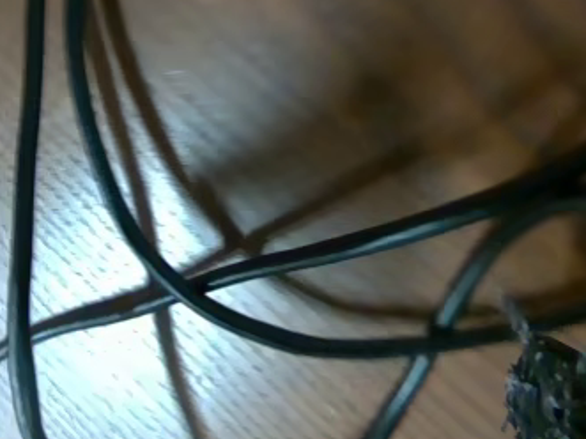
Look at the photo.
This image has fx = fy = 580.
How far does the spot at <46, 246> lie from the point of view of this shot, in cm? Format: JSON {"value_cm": 15}
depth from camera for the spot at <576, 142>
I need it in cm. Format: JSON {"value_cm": 12}
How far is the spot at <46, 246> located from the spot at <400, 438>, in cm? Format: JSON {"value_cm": 10}
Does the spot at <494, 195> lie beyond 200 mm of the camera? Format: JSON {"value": false}
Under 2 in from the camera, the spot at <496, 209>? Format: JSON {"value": false}
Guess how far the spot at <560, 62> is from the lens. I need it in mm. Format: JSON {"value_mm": 115}
